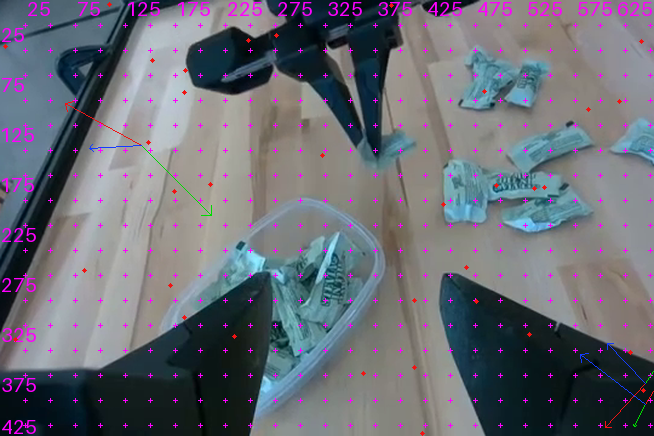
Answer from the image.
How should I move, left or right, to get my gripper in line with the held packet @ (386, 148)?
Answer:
right
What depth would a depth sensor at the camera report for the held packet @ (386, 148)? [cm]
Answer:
25.3 cm
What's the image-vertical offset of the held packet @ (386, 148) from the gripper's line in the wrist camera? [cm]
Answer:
up by 1.3 cm
